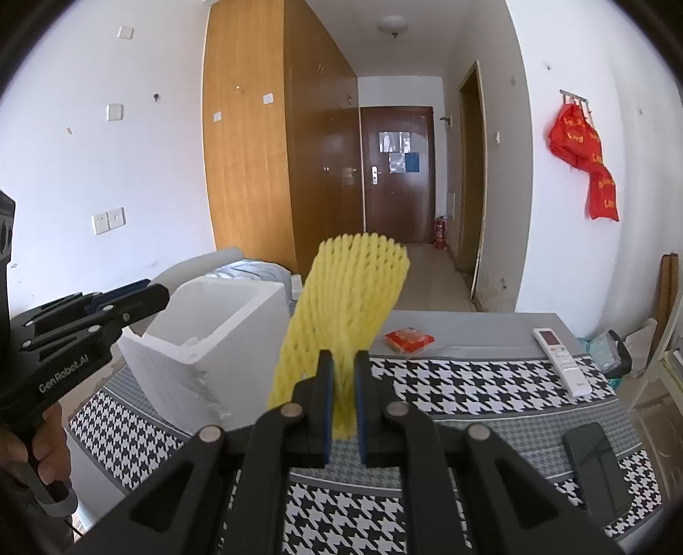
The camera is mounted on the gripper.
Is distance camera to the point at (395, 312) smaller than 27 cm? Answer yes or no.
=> No
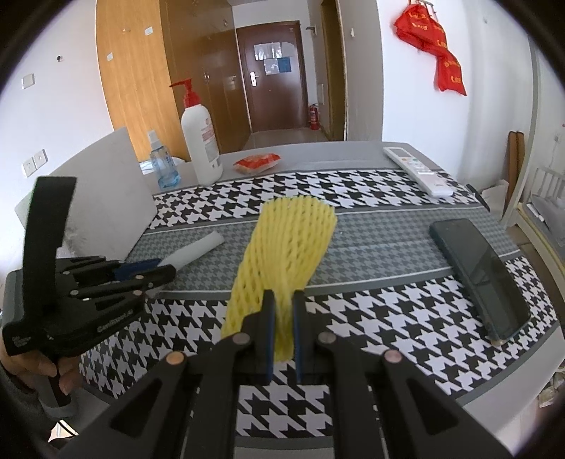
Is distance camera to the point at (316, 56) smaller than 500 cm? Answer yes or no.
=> Yes
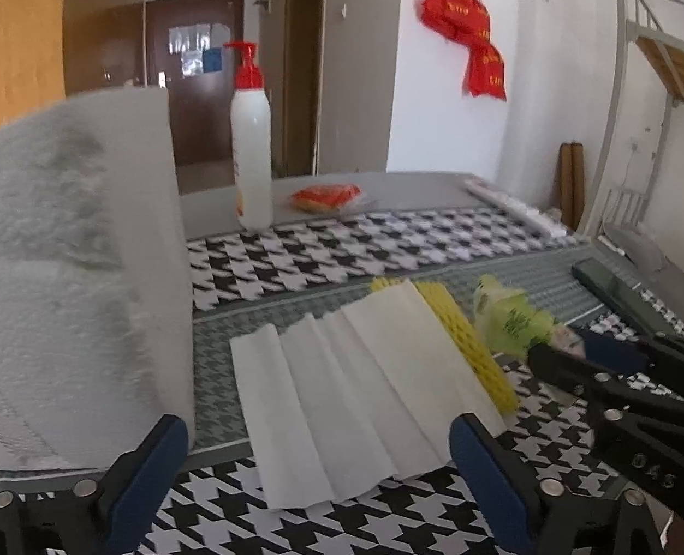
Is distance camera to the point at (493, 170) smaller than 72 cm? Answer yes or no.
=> No
